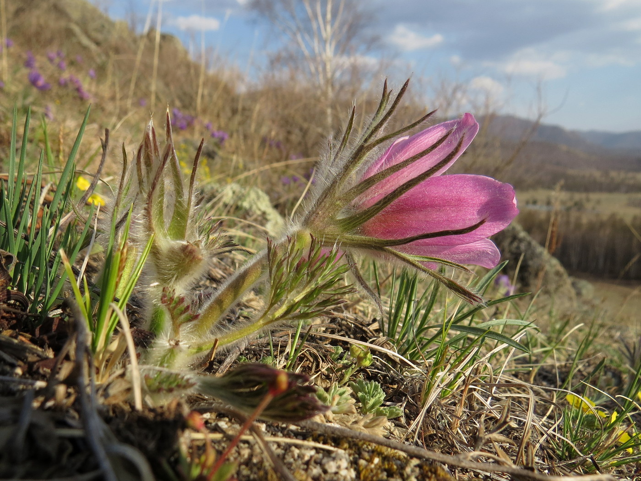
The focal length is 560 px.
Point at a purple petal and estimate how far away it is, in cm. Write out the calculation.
Position in the image: (447, 210)
Edge pixels: (361, 226), (515, 200)
Size in pixels = √((515 − 361)² + (226 − 200)²) = 156 px
Physical size ≈ 4.0 cm
Distance = focal length × physical size / size in pixels = 560 × 4.0 / 156 = 14.4 cm
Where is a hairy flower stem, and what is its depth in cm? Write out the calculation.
Position in the image: (231, 292)
Edge pixels: (195, 332), (267, 251)
Size in pixels = √((267 − 195)² + (332 − 251)²) = 108 px
Physical size ≈ 2.7 cm
Distance = focal length × physical size / size in pixels = 560 × 2.7 / 108 = 14.0 cm
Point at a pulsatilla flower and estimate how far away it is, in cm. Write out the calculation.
Position in the image: (411, 198)
Edge pixels: (319, 175), (507, 223)
Size in pixels = √((507 − 319)² + (223 − 175)²) = 194 px
Physical size ≈ 5.0 cm
Distance = focal length × physical size / size in pixels = 560 × 5.0 / 194 = 14.4 cm
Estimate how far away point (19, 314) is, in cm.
13.6
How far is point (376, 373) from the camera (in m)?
0.179
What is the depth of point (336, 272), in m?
0.134
